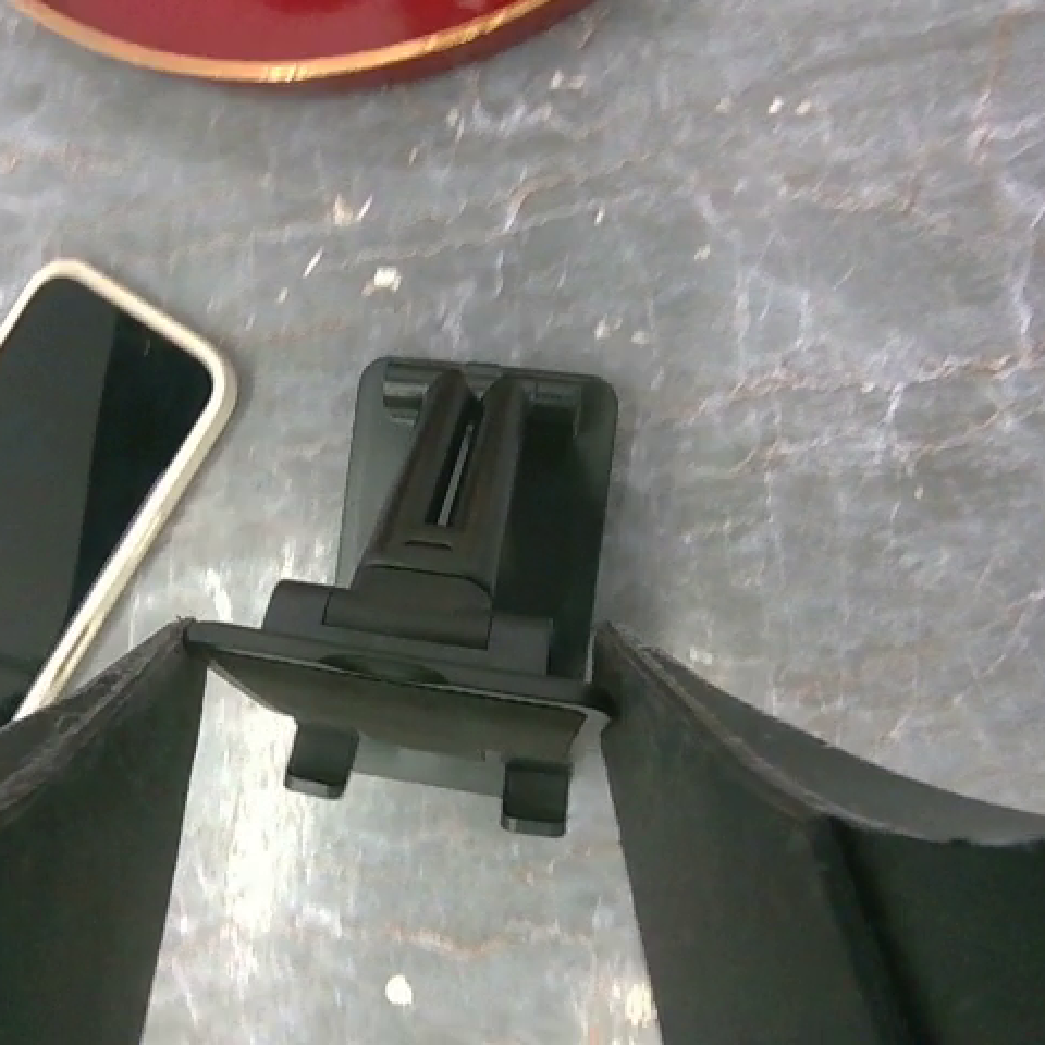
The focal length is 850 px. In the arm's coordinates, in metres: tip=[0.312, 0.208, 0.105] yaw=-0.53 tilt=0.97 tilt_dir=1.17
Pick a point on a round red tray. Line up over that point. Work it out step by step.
Round red tray: pixel (249, 42)
Where the gripper would land: (401, 643)
Error right in the picture ≈ -0.061 m
Error up in the picture ≈ 0.175 m
Picture right, in the arm's axes = (cos(yaw), sin(yaw)) = (cos(-0.53), sin(-0.53)) = (0.863, -0.506)
Picture up, in the arm's axes = (-sin(yaw), cos(yaw)) = (0.506, 0.863)
Move = error right * picture right + error up * picture up = -0.061 * (0.863, -0.506) + 0.175 * (0.506, 0.863) = (0.036, 0.182) m
Target = tip + move = (0.312, 0.208) + (0.036, 0.182) = (0.348, 0.390) m
Length of the move = sqrt(0.036^2 + 0.182^2) = 0.186 m
Lined up before the move (within 0.02 m)? 0.186 >= 0.02, so no
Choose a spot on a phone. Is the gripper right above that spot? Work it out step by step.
Phone: pixel (94, 403)
Where the gripper would land: (401, 643)
Error right in the picture ≈ -0.108 m
Error up in the picture ≈ 0.067 m
Picture right, in the arm's axes = (cos(yaw), sin(yaw)) = (cos(-0.53), sin(-0.53)) = (0.863, -0.506)
Picture up, in the arm's axes = (-sin(yaw), cos(yaw)) = (0.506, 0.863)
Move = error right * picture right + error up * picture up = -0.108 * (0.863, -0.506) + 0.067 * (0.506, 0.863) = (-0.059, 0.112) m
Target = tip + move = (0.312, 0.208) + (-0.059, 0.112) = (0.253, 0.320) m
Length of the move = sqrt((-0.059)^2 + 0.112^2) = 0.127 m
Lined up (within 0.02 m)? 0.127 >= 0.02, so no
